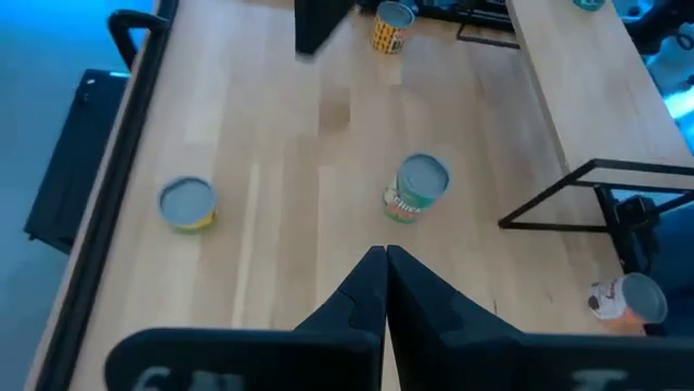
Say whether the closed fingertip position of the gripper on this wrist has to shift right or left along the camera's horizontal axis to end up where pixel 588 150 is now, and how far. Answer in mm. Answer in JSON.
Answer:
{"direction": "right", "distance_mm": 277}

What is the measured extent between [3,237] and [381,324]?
156.7 centimetres

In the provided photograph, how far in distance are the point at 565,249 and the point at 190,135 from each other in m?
0.58

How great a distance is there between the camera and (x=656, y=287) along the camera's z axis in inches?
18.12

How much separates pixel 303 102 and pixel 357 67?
128mm

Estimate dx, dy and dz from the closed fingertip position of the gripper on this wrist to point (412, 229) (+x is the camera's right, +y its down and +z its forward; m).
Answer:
(0.077, 0.023, 0.383)

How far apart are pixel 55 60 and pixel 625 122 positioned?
1959 mm

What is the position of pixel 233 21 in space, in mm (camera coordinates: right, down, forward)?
(-200, -305, 598)

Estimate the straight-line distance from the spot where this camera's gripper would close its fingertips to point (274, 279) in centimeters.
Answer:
34.0

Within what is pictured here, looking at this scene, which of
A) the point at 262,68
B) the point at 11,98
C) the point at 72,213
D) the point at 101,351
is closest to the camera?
the point at 101,351

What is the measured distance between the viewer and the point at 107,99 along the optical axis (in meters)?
0.87

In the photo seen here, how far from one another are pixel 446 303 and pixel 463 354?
19 mm

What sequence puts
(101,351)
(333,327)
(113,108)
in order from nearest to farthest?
1. (333,327)
2. (101,351)
3. (113,108)

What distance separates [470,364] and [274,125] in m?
0.51

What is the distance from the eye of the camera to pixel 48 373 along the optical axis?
33.3 centimetres

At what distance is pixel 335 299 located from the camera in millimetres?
69

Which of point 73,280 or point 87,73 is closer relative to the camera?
point 73,280

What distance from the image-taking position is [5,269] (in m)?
1.09

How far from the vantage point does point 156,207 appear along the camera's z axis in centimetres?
43.4

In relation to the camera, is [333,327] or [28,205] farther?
[28,205]

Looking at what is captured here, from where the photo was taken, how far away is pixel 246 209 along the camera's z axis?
0.46m

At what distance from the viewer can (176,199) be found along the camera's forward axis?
16.35 inches

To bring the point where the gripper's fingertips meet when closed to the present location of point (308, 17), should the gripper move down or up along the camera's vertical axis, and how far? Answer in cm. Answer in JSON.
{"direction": "up", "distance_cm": 13.5}

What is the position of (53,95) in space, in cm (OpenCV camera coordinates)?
(-119.1, -41.9, 139.4)

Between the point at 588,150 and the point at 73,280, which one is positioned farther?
the point at 588,150

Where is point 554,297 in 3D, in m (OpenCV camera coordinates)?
(0.288, 0.137, 0.490)

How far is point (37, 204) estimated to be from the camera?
73.7 cm
